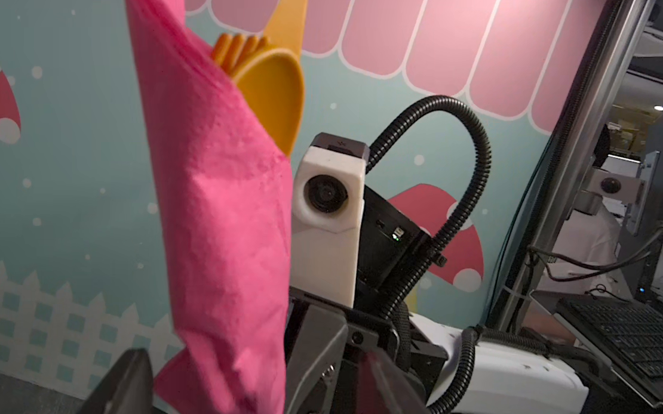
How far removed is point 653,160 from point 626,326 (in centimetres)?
24.4

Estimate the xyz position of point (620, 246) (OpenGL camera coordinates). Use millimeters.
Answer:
(432, -47, -736)

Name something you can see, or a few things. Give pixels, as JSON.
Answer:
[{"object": "orange plastic utensils", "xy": [273, 89]}]

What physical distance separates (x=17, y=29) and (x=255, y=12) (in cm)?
38.0

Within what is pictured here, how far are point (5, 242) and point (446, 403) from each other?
0.690 meters

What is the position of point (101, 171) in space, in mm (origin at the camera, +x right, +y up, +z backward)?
(-379, 53, -599)

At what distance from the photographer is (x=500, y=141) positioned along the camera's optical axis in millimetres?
690

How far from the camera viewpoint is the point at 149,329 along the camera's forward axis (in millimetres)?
689

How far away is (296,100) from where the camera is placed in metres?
0.086

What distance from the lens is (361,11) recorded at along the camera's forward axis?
596 millimetres

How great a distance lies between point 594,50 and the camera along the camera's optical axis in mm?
661

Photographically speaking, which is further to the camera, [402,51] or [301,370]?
[402,51]

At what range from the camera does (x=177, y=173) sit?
0.065 m

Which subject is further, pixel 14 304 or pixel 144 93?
pixel 14 304

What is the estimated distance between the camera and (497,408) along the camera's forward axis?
1.382 ft

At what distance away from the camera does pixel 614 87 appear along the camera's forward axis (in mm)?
657

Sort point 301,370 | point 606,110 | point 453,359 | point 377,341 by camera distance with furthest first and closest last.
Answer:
point 606,110
point 453,359
point 377,341
point 301,370

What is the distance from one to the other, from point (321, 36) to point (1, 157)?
1.827 ft
